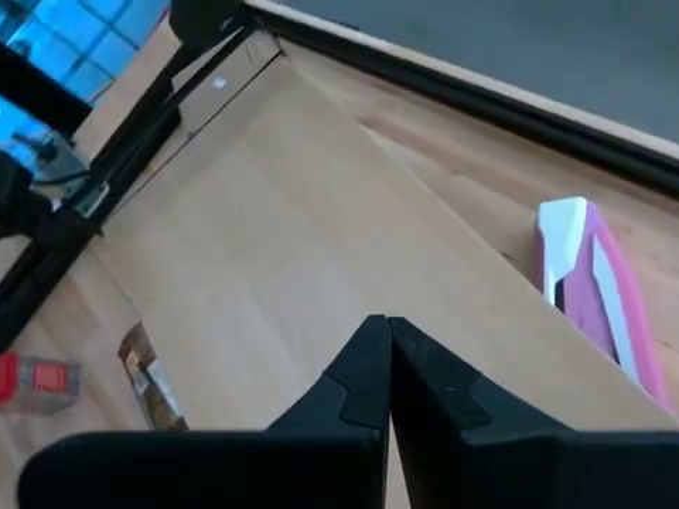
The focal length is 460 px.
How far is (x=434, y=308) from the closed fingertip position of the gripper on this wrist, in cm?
28.4

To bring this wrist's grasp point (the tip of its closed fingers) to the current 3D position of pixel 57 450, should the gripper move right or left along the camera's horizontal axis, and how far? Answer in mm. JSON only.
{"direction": "left", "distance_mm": 33}

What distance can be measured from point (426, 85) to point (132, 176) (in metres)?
0.392

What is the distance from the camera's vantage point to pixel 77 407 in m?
0.510

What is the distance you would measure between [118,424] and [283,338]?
210 mm

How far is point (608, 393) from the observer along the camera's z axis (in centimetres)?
29.1

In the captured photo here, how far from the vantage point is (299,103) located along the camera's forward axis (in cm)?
53.0

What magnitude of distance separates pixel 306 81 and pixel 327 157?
0.116 m

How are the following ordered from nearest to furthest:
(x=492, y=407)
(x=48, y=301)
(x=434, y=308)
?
(x=492, y=407), (x=434, y=308), (x=48, y=301)

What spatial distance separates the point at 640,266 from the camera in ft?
1.086

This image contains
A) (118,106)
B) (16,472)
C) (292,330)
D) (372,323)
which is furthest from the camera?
(118,106)

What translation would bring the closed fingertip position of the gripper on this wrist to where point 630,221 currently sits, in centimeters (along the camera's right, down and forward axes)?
(21.0, -4.5, 23.5)

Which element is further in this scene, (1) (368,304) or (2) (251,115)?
(2) (251,115)

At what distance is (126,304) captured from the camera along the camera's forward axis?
21.02 inches

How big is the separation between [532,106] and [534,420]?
0.396 m

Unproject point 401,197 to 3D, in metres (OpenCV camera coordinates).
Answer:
(0.058, -0.054, 0.433)

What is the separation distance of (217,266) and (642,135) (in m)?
0.412

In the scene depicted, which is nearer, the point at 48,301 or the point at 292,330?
the point at 292,330

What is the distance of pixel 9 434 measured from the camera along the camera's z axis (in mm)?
541

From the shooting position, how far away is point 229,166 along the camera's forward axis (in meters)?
0.542

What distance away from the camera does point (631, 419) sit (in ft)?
0.928

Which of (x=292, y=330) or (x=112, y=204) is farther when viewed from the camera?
(x=112, y=204)

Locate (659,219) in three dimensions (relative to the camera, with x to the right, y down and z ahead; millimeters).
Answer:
(238, -26, 335)

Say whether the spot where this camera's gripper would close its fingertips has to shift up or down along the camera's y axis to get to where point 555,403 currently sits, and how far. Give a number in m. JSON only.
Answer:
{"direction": "down", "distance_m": 0.082}

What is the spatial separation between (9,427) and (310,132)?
502 millimetres

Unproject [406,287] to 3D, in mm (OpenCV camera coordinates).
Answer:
(59, 29, 400)

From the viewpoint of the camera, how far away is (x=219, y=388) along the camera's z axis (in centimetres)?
44.3
